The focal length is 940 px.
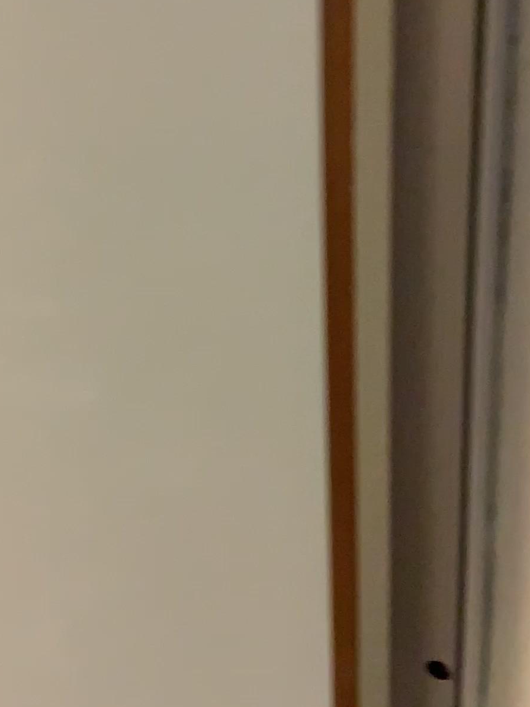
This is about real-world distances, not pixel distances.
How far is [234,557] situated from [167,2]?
0.96 feet

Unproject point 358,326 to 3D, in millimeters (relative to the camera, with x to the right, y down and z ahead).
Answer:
(72, -21, 737)

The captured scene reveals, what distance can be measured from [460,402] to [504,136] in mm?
164

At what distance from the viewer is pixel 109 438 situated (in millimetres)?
489

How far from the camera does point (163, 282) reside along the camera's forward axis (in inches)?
18.1

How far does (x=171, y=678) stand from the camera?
1.82ft

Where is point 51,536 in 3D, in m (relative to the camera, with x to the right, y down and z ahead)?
(-0.11, 0.10, 0.51)

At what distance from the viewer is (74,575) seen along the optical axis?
52 centimetres

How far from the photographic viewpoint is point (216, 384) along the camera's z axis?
0.48 meters

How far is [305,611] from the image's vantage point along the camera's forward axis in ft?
1.78

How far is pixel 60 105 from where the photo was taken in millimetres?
420

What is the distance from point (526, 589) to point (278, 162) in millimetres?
315

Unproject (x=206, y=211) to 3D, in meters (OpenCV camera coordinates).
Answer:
(-0.03, -0.07, 0.45)

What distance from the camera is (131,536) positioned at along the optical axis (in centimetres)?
51

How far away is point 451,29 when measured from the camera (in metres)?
0.51

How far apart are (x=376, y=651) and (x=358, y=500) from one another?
156 millimetres
